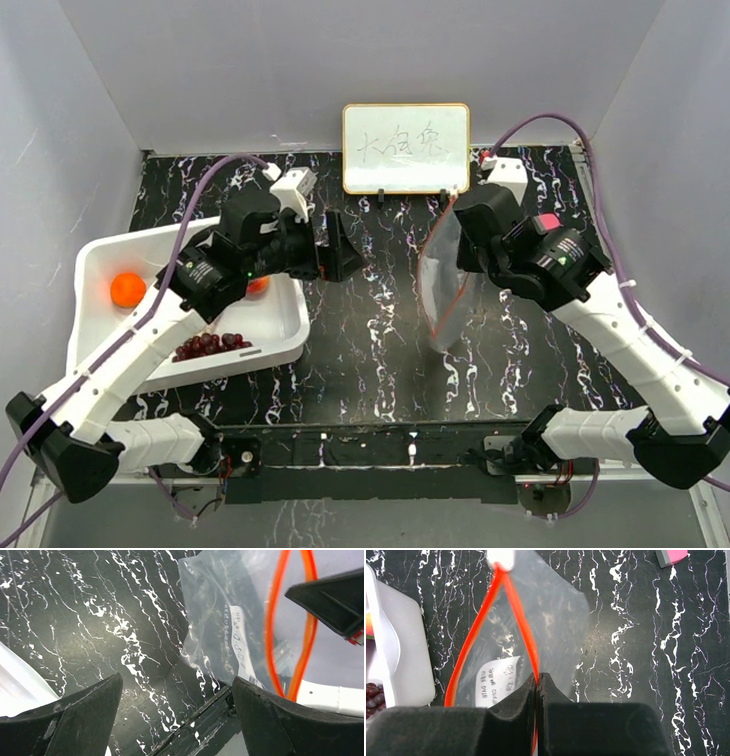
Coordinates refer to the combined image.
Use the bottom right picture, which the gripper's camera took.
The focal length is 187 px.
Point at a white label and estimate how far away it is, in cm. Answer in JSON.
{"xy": [499, 678], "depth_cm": 43.3}
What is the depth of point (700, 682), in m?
0.400
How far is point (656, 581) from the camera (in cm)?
41.5
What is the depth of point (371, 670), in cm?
45.9
